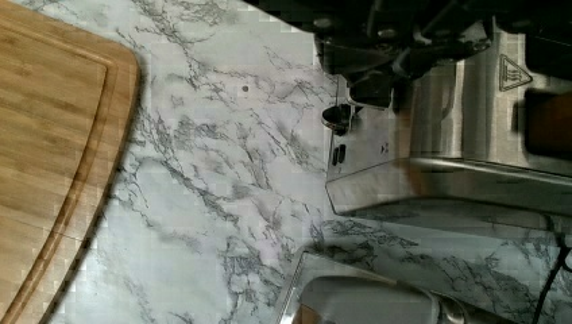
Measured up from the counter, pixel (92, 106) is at 1.8 cm.
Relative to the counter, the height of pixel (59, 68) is 1.9 cm.
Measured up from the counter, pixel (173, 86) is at 0.0 cm.
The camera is 38.7 cm above the counter.
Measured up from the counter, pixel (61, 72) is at 1.8 cm.
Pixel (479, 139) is 18.3 cm above the counter.
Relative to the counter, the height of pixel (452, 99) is 18.1 cm.
